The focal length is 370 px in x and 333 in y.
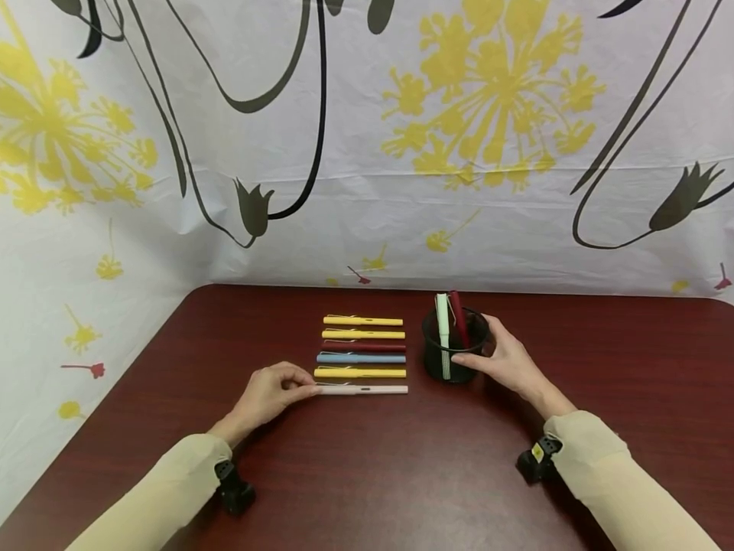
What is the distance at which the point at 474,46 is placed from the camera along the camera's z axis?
14.58 inches

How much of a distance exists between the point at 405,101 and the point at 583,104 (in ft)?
0.65

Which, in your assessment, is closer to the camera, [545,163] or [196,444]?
[196,444]

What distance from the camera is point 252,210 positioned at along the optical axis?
21.81 inches

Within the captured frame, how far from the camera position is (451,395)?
1.686ft

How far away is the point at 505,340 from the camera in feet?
1.52

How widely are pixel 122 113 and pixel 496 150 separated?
489 millimetres

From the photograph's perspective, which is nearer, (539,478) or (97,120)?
(539,478)

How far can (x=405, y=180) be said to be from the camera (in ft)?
1.62

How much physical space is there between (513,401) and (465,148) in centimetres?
37.7

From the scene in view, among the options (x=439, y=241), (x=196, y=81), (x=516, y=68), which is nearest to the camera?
(x=516, y=68)

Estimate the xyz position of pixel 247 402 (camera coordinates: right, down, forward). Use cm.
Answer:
(-15.1, 17.8, 46.9)

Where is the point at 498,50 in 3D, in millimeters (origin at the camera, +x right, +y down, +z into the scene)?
(138, -260, 374)

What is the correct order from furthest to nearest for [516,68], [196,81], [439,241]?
[439,241] → [196,81] → [516,68]

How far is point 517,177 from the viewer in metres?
0.47

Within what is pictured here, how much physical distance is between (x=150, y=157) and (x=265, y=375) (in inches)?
14.80

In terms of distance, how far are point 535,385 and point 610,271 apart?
297 mm

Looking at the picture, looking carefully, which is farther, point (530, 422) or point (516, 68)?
point (530, 422)

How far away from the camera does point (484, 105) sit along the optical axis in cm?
41.6

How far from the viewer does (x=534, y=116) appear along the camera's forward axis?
0.42 m

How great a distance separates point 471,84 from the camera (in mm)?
399

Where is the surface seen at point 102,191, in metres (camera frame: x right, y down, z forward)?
(-0.369, -0.131, 0.529)

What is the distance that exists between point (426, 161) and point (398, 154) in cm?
3.8
